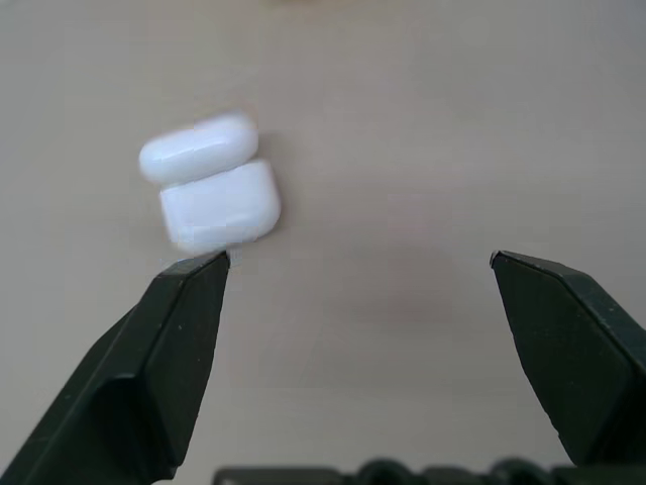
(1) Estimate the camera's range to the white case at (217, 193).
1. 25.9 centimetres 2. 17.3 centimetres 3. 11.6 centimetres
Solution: 2.
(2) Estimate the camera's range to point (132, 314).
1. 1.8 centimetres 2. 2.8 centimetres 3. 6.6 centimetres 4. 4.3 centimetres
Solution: 3.
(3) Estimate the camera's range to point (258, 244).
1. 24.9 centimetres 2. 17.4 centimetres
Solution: 2.
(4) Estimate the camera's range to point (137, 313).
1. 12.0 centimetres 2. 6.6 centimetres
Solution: 2.
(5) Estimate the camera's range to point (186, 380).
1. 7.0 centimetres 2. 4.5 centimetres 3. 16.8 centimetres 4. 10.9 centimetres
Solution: 1.
